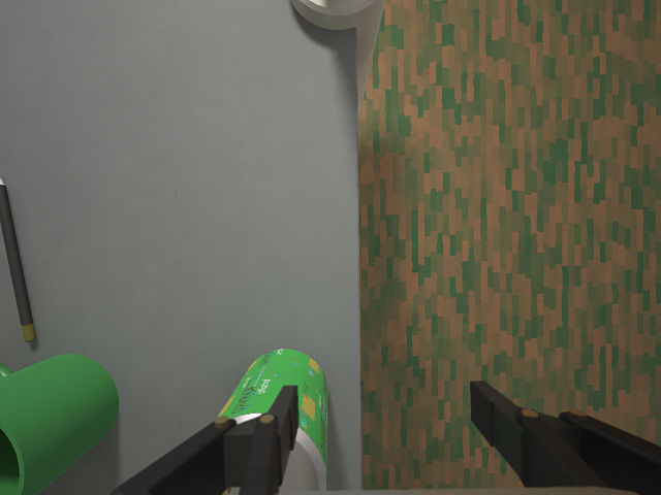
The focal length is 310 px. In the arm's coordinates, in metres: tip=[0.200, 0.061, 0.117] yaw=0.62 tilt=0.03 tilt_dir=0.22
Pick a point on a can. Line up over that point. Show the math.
Can: at (311, 413)
Where the gripper would land: (356, 321)
Error right in the picture ≈ -0.035 m
Error up in the picture ≈ -0.034 m
Picture right, in the arm's axes = (cos(yaw), sin(yaw)) = (cos(0.62), sin(0.62)) = (0.814, 0.581)
Picture up, in the arm's axes = (-sin(yaw), cos(yaw)) = (-0.581, 0.814)
Move = error right × picture right + error up × picture up = -0.035 × (0.814, 0.581) + (-0.034) × (-0.581, 0.814) = (-0.009, -0.048) m
New position = tip + move = (0.200, 0.061) + (-0.009, -0.048) = (0.191, 0.013) m
Distance to move = √((-0.009)² + (-0.048)²) = 0.049 m
Already lined up (within 0.02 m)? 0.049 ≥ 0.02, so no
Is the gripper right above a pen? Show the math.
Pen: at (16, 266)
Where the gripper would land: (356, 321)
Error right in the picture ≈ -0.287 m
Error up in the picture ≈ 0.059 m
Picture right, in the arm's axes = (cos(yaw), sin(yaw)) = (cos(0.62), sin(0.62)) = (0.814, 0.581)
Picture up, in the arm's axes = (-sin(yaw), cos(yaw)) = (-0.581, 0.814)
Move = error right × picture right + error up × picture up = -0.287 × (0.814, 0.581) + 0.059 × (-0.581, 0.814) = (-0.268, -0.119) m
New position = tip + move = (0.200, 0.061) + (-0.268, -0.119) = (-0.068, -0.058) m
Distance to move = √((-0.268)² + (-0.119)²) = 0.293 m
Lined up (within 0.02 m)? 0.293 ≥ 0.02, so no
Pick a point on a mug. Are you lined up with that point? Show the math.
Mug: at (51, 419)
Where the gripper would land: (356, 321)
Error right in the picture ≈ -0.214 m
Error up in the picture ≈ -0.044 m
Picture right, in the arm's axes = (cos(yaw), sin(yaw)) = (cos(0.62), sin(0.62)) = (0.814, 0.581)
Picture up, in the arm's axes = (-sin(yaw), cos(yaw)) = (-0.581, 0.814)
Move = error right × picture right + error up × picture up = -0.214 × (0.814, 0.581) + (-0.044) × (-0.581, 0.814) = (-0.149, -0.160) m
New position = tip + move = (0.200, 0.061) + (-0.149, -0.160) = (0.051, -0.099) m
Distance to move = √((-0.149)² + (-0.160)²) = 0.219 m
Lined up (within 0.02 m)? 0.219 ≥ 0.02, so no
